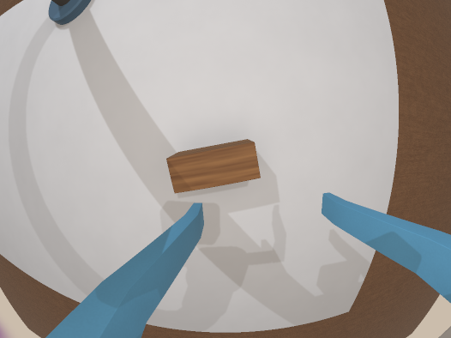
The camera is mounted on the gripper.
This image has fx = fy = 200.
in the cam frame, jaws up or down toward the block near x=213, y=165 up
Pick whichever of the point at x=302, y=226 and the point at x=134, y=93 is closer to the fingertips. point at x=302, y=226
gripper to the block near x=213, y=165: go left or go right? left
